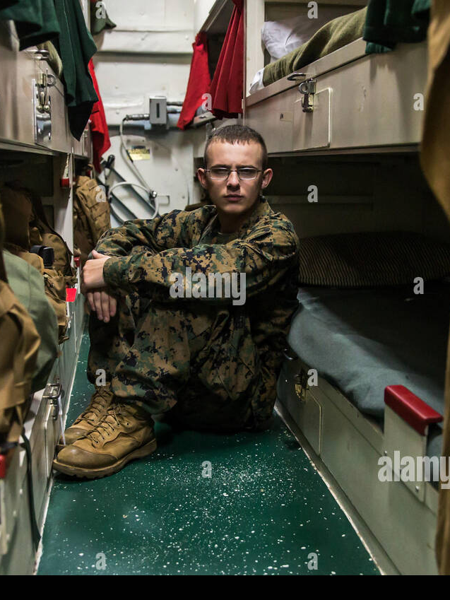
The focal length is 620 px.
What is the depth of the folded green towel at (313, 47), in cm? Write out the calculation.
Edge pixels: (263, 72), (366, 18)
True size ≈ 31.3 cm
Size in the image = √((366 - 263)² + (72 - 18)²) = 116 px
Distance from the camera = focal length × true size / size in the image = 620 × 31.3 / 116 = 167.3 cm
